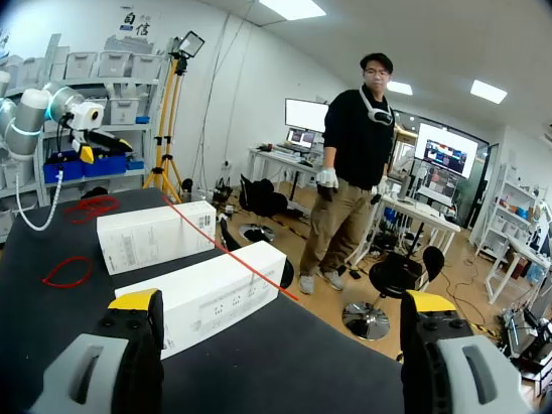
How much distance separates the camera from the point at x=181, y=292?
Its depth is about 0.238 m.
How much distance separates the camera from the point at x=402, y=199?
Its depth is about 1.603 m.
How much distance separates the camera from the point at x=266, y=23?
Its depth is about 2.285 m.
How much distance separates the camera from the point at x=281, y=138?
Its depth is about 3.760 m.
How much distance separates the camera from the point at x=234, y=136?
Its depth is about 2.999 m.
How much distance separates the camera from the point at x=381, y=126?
Its depth is about 1.066 m.
